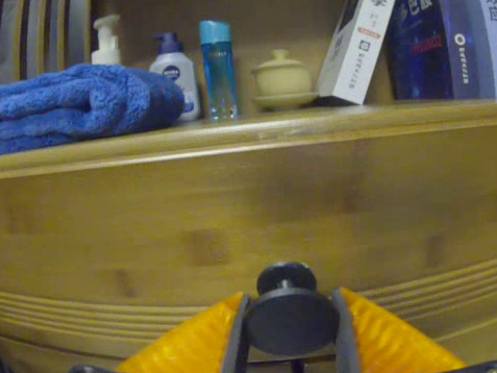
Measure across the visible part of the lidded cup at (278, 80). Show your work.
Physical size ≈ 6.8 cm
Edge pixels: (254, 86), (309, 73)
Size in pixels = √((309 - 254)² + (86 - 73)²) = 57 px
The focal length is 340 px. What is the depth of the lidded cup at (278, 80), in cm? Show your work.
Depth = focal length · physical size / size in pixels = 340 · 6.8 / 57 = 40.6 cm
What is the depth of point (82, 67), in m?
0.205
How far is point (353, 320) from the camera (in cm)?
11.7
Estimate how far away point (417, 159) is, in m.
0.150
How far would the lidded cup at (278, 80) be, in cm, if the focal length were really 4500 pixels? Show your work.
Depth = focal length · physical size / size in pixels = 4500 · 6.8 / 57 = 536.8 cm
